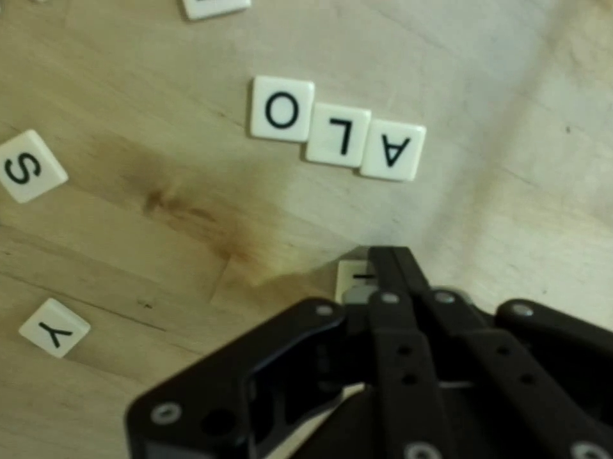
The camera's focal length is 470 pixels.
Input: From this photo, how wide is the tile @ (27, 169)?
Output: 1.9 cm
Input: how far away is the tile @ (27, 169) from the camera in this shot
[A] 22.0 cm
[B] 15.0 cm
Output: [B] 15.0 cm
